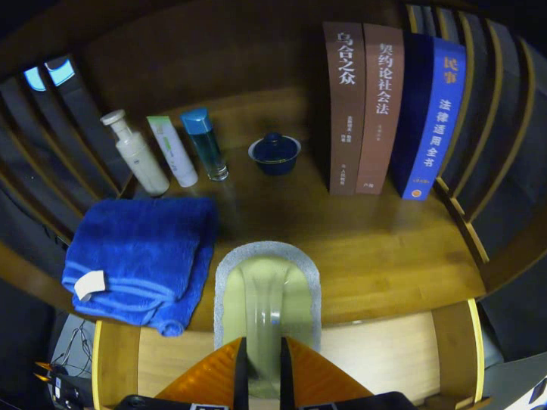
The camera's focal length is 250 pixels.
The range from the camera to point (407,371) is 240 mm.
As far as I can tell, the dark blue lidded cup at pixel (275,153) is 355 mm from the camera.
The z-distance from the camera to the folded blue towel at pixel (139,260) is 230 mm.
In camera coordinates, the wooden countertop at pixel (389,250) has a depth of 270 mm.
Compared with point (220,356), the blue bottle at pixel (204,143) is farther from the lens by 230 mm.
The range from the camera to the drawer at pixel (382,355) is 267 mm.
